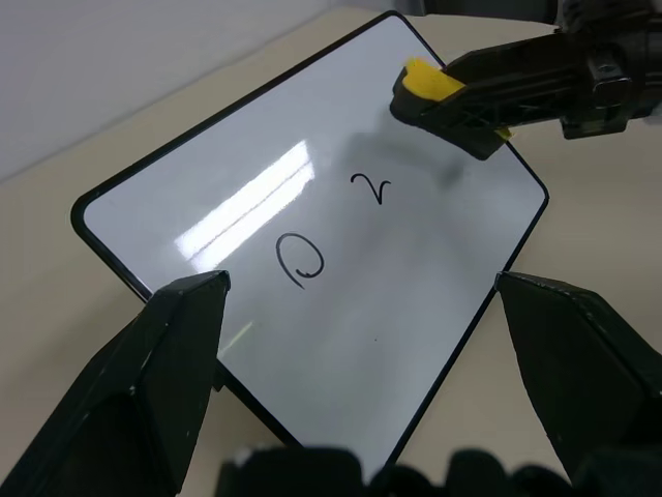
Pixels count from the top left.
> Between the spot at <344, 388> and the spot at <656, 357>, which is nearer the lens? Reply in plain English.
The closer one is the spot at <656, 357>.
> Range to the whiteboard seen at <310, 238> in centimeters? Reply in plain English.
Approximately 22.8 cm.
> How far does the camera sit from the spot at <533, 86> in centimeters? Reply in plain English.
The depth is 18.3 cm.
> Next: depth of the spot at <438, 390> minus depth of the spot at <292, 426>. (in centimeters) Reply in plain English.
I'd say 3.7 cm.
> If I'm looking through this camera, how far away is the spot at <403, 430> in centimeters? Reply in plain English.
Estimated at 21.8 cm.
> I want to know how far the spot at <469, 312> is from the camera. (in centimeters) Reply in plain English.
Approximately 25.9 cm.
